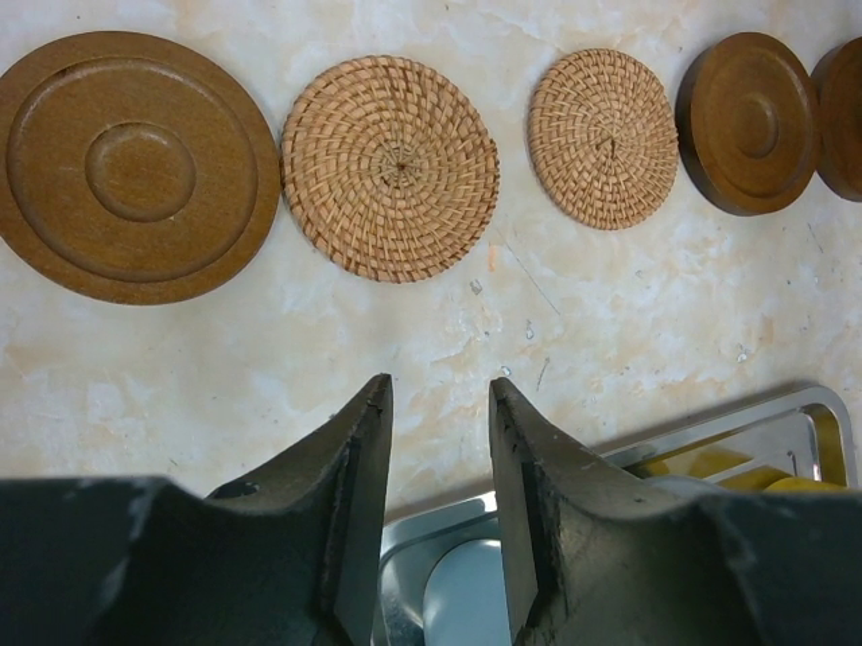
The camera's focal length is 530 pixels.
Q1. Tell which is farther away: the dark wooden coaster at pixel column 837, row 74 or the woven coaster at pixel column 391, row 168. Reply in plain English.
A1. The dark wooden coaster sits farther back.

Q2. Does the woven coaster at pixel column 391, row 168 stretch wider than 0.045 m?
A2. Yes.

